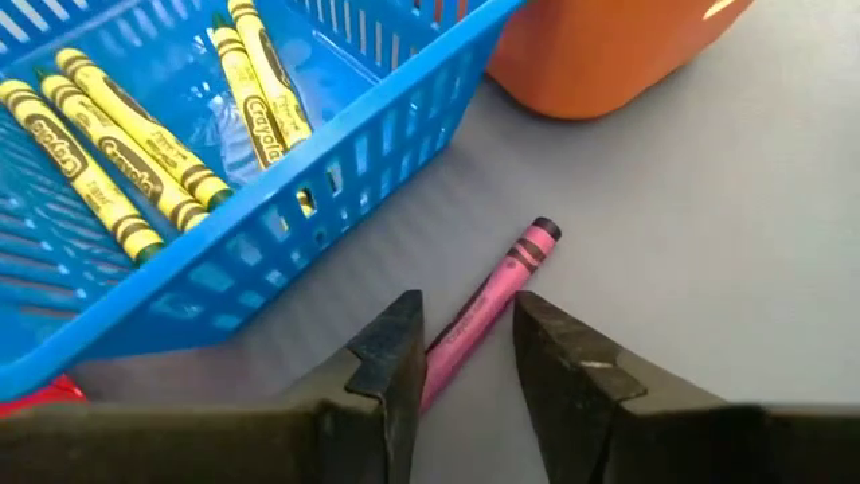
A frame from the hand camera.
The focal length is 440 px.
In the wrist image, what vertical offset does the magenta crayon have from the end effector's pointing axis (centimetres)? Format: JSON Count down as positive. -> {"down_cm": -1.0}
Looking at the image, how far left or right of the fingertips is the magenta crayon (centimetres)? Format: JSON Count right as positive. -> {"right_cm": 0.4}
